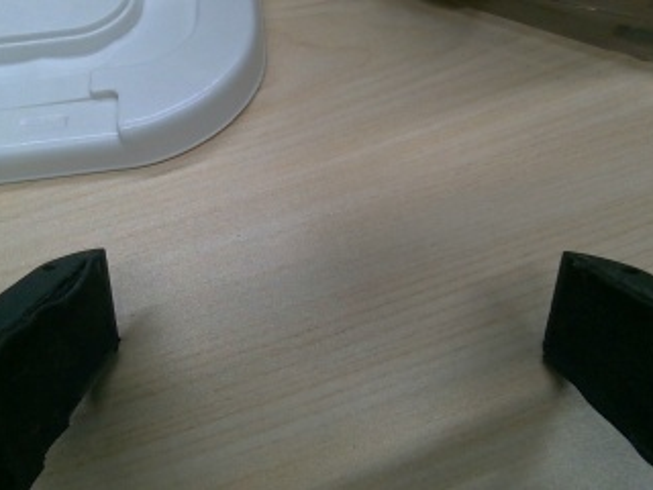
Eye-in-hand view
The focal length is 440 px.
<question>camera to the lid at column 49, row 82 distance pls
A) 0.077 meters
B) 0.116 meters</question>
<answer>B</answer>
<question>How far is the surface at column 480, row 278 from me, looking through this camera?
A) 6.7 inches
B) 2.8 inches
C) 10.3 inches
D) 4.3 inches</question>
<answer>D</answer>
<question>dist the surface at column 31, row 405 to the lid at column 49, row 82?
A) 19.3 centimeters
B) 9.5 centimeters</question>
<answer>B</answer>
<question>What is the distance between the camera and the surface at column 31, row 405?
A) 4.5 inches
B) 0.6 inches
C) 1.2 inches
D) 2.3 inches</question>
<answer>D</answer>
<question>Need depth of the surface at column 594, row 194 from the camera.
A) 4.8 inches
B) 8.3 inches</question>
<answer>A</answer>
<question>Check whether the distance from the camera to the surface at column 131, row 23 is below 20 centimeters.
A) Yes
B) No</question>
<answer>A</answer>
